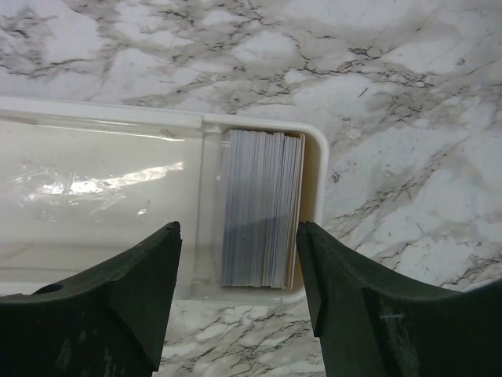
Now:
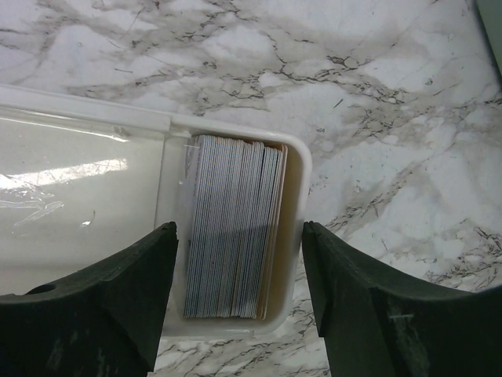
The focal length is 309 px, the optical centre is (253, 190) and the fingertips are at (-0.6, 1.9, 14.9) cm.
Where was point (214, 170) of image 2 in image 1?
[241, 161]
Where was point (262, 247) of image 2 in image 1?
[286, 230]
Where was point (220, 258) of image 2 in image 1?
[250, 240]
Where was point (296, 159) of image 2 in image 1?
[314, 147]
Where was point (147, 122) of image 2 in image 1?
[186, 123]
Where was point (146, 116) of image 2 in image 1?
[185, 118]
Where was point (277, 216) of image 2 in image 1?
[298, 202]
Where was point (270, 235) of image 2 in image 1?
[292, 219]
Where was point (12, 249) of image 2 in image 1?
[89, 233]
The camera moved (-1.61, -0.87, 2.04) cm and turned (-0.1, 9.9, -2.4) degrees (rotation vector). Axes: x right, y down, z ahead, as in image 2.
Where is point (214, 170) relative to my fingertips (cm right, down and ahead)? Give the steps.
Match in image 1: (241, 161)
Lens distortion: small
Corrected for the turn = (241, 161) rotated by (0.1, -9.9, 2.4) degrees = (188, 158)
Disparity in x = 188 - 214 = -26 px
Pixels from centre = 188 - 253 = -65 px
Depth = (focal length · move right - pixels from centre · move ahead) / disparity = (309 · (-1.61) - (-65) · 2.04) / (-26) = (-497.49 - (-132.6)) / (-26) = -364.89 / (-26) = 14.0 cm
Right of the camera = (x - centre x) · depth / focal length = (214 - 253) · 14.0 / 309 = -1.8 cm
Down from the camera = (y - centre y) · depth / focal length = (170 - 190) · 14.0 / 309 = -0.9 cm
Offset = (right, down, depth) - fingertips = (-1.8, -0.9, 14.0) - (-0.6, 1.9, 14.9) = (-1.2, -2.8, -0.9) cm
Would the fingertips close on that exact spot? no
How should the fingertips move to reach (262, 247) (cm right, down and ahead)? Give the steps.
Match in image 1: (286, 230)
Lens distortion: small
Corrected for the turn = (286, 230) rotated by (0.1, -9.9, 2.4) degrees = (231, 230)
Disparity in x = 231 - 262 = -31 px
Pixels from centre = 231 - 253 = -22 px
Depth = (focal length · move right - pixels from centre · move ahead) / disparity = (309 · (-1.61) - (-22) · 2.04) / (-31) = (-497.49 - (-44.88)) / (-31) = -452.61 / (-31) = 14.6 cm
Right of the camera = (x - centre x) · depth / focal length = (262 - 253) · 14.6 / 309 = 0.4 cm
Down from the camera = (y - centre y) · depth / focal length = (247 - 190) · 14.6 / 309 = 2.7 cm
Offset = (right, down, depth) - fingertips = (0.4, 2.7, 14.6) - (-0.6, 1.9, 14.9) = (1.0, 0.8, -0.3) cm
Would the fingertips close on that exact spot? yes
